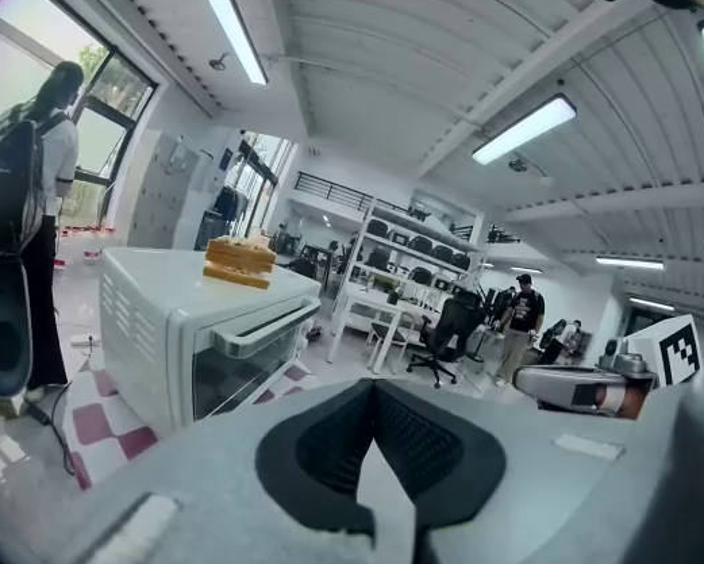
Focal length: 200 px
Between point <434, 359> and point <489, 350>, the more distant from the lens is point <489, 350>.
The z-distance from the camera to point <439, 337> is two hundred thirteen centimetres.
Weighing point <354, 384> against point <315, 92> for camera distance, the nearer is point <354, 384>.
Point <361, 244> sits two hundred seventy-two centimetres from the camera.
